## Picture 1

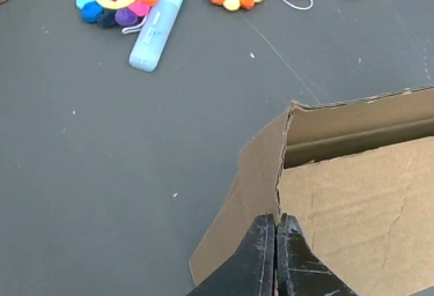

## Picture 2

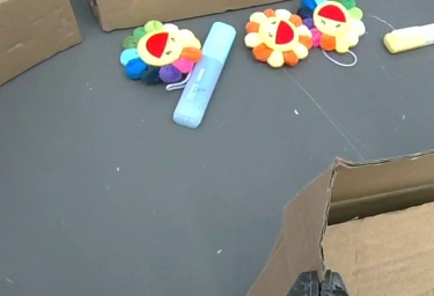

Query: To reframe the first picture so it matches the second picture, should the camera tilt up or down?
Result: Up
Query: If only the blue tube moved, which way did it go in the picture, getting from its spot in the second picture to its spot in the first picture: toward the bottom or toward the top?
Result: Toward the top
